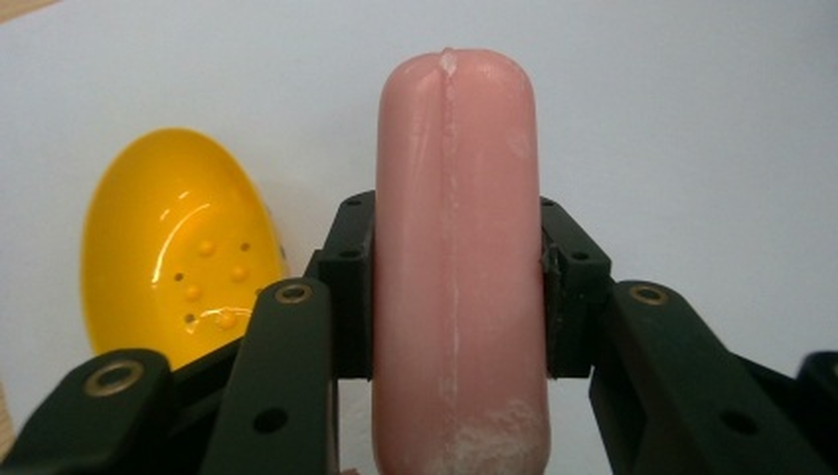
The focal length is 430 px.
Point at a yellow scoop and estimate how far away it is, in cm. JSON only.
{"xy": [178, 258], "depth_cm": 19.5}
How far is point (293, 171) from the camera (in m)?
0.240
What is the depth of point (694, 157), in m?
0.247
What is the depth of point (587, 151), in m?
0.248
